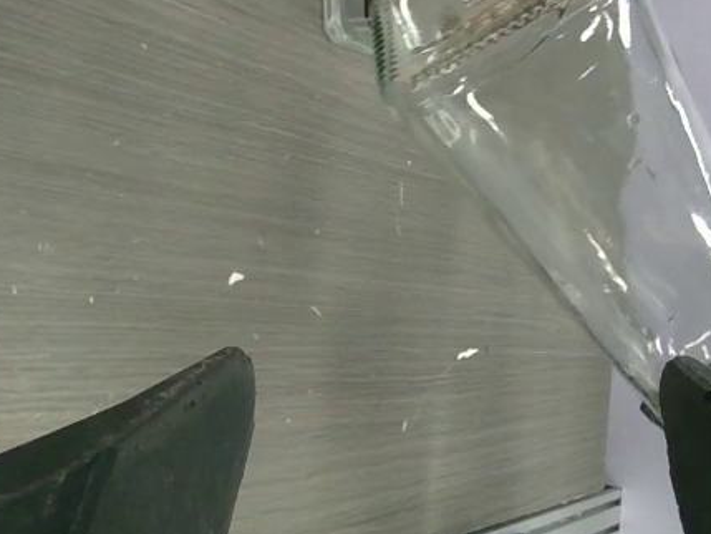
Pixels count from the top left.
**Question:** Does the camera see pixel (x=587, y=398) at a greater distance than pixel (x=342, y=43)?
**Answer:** Yes.

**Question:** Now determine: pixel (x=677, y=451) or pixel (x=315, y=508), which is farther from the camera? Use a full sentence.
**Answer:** Out of pixel (x=677, y=451) and pixel (x=315, y=508), the one further from the camera is pixel (x=315, y=508).

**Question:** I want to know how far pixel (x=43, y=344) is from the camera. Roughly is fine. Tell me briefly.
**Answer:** The image puts pixel (x=43, y=344) at a depth of 35 cm.

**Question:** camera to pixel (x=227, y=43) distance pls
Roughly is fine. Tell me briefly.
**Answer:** Measured from the camera, pixel (x=227, y=43) is 42 cm away.

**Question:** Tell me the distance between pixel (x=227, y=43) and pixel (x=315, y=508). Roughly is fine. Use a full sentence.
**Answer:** Pixel (x=315, y=508) lies at a distance from pixel (x=227, y=43) of about 29 cm.

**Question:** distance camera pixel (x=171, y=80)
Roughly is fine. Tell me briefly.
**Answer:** Pixel (x=171, y=80) sits 40 cm from the camera.

